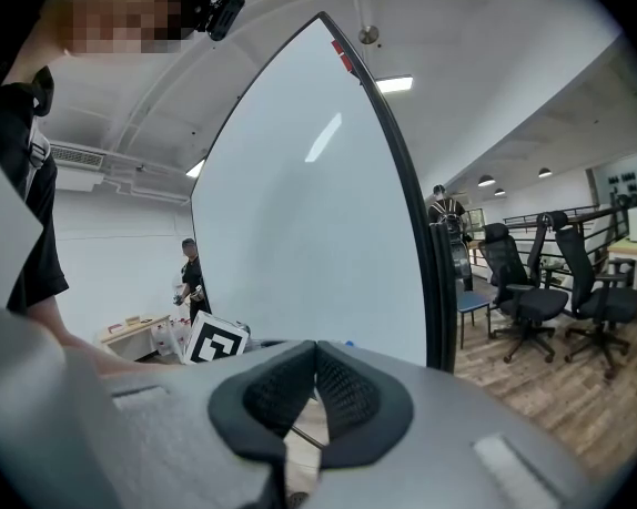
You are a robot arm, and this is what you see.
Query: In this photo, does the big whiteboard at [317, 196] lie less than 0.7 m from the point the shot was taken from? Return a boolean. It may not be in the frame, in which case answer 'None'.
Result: true
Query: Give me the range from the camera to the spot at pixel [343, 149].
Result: 0.235 m
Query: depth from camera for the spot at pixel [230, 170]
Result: 0.495 m
